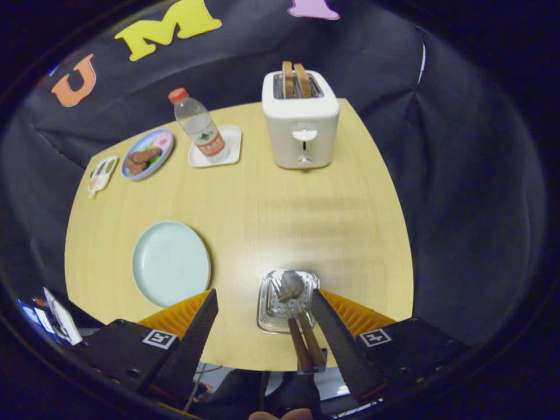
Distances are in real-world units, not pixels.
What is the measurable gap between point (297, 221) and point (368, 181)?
19.3 cm

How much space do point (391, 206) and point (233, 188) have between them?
1.141 feet

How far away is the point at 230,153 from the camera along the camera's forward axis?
1.418ft

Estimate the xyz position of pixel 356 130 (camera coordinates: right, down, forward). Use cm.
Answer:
(21.6, -25.2, 44.6)

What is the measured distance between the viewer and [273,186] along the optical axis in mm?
392

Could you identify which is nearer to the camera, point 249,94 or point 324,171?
point 324,171

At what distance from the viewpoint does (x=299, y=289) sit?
28.7cm

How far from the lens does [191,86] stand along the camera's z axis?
471mm

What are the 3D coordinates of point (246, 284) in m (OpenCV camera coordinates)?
(-0.059, 0.155, 0.311)

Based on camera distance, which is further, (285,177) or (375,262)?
(285,177)

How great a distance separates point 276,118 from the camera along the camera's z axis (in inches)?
10.08

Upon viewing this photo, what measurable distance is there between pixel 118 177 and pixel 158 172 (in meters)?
0.22

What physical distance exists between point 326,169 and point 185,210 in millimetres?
333

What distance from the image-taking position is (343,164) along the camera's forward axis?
40.3 cm

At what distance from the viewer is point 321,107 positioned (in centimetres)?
24.4

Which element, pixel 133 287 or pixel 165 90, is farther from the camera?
pixel 165 90

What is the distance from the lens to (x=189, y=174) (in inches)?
16.83
